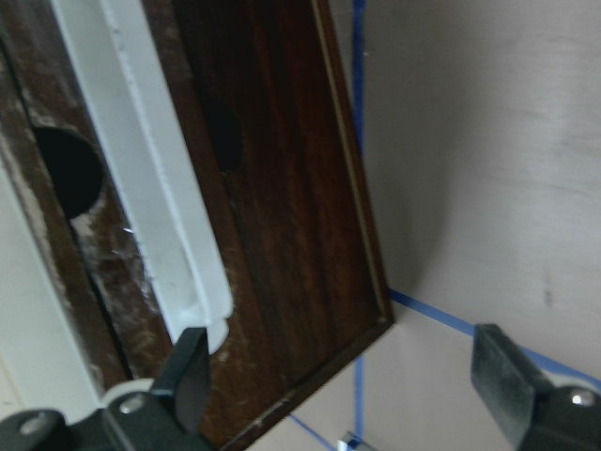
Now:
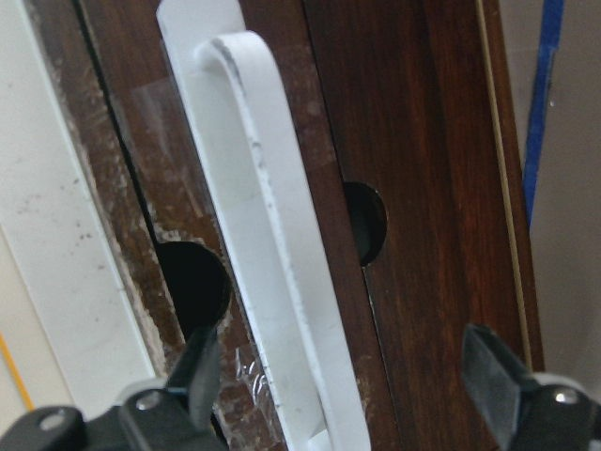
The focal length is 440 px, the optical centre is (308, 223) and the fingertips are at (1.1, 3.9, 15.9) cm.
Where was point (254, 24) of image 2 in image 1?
out of view
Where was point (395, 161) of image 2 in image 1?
[247, 88]
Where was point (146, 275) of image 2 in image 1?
[24, 151]
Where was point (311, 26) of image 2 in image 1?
out of view
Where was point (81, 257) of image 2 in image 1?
out of view
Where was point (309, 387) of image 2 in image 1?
[181, 265]
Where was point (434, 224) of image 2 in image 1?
[282, 144]
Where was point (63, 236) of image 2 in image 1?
out of view
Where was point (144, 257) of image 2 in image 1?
[21, 135]
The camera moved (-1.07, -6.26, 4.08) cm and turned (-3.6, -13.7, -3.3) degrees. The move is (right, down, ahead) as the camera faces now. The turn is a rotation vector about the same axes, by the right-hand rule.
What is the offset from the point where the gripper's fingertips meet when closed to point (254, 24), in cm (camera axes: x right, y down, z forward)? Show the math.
In image 1: out of view, so can't triangulate
Estimated depth ≈ 16.1 cm
Right of the camera = (x - centre x) × depth / focal length = (254 - 308) × 16.1 / 440 = -2.0 cm
Down from the camera = (y - centre y) × depth / focal length = (24 - 223) × 16.1 / 440 = -7.3 cm
From the fingertips = (right, down, depth) - fingertips = (-2.0, -7.3, 16.1) - (1.1, 3.9, 15.9) = (-3.1, -11.2, 0.2) cm
Would closing now pinch that exact spot? no
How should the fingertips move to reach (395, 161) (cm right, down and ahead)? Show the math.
In image 1: (247, 88)
Lens distortion: small
Without the rotation = (247, 88) rotated by (3.6, 13.7, 3.3) degrees = (361, 57)
Parallax in y = 57 - 161 = -104 px
Pixels from centre = 57 - 223 = -166 px
Depth = (focal length × move down - pixels from centre × move ahead) / parallax = (440 × (-6.26) - (-166) × 4.08) / (-104) = (-2754.4 - (-677.28)) / (-104) = -2077.12 / (-104) = 20.0 cm
Right of the camera = (x - centre x) × depth / focal length = (395 - 308) × 20.0 / 440 = 4.0 cm
Down from the camera = (y - centre y) × depth / focal length = (161 - 223) × 20.0 / 440 = -2.8 cm
From the fingertips = (right, down, depth) - fingertips = (4.0, -2.8, 20.0) - (1.1, 3.9, 15.9) = (2.9, -6.7, 4.1) cm
Would closing now pinch that exact spot? no
